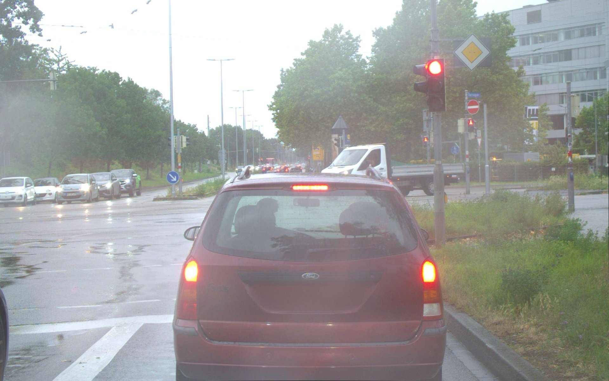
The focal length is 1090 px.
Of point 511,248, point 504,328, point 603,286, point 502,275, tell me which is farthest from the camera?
point 511,248

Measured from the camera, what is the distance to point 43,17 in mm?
65541

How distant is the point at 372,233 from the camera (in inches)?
242

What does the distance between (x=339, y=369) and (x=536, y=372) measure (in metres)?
1.97

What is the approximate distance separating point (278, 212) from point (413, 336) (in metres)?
1.03

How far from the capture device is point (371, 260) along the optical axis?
6.08 metres

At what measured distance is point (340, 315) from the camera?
605cm

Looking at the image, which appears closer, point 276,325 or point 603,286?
point 276,325

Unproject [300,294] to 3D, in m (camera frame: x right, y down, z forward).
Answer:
(-0.01, 0.60, 6.07)

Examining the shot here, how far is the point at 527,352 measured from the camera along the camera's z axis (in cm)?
826

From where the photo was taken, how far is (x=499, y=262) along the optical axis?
13174 mm

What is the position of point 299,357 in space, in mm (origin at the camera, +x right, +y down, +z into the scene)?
(-16, 938, 6021)

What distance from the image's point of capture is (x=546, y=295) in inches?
378

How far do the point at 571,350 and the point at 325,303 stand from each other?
9.29 feet

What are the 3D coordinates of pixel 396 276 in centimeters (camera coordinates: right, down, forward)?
(53, 50, 609)

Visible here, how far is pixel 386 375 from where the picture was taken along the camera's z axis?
5994 millimetres

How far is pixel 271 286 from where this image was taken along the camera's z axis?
610cm

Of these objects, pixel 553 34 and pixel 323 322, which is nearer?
pixel 323 322

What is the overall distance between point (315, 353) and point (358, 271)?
1.68ft

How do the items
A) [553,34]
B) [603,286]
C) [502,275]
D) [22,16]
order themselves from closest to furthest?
[553,34] < [603,286] < [502,275] < [22,16]

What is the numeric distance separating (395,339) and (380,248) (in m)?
0.51

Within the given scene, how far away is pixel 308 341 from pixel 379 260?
60cm

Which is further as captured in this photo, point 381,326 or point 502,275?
point 502,275
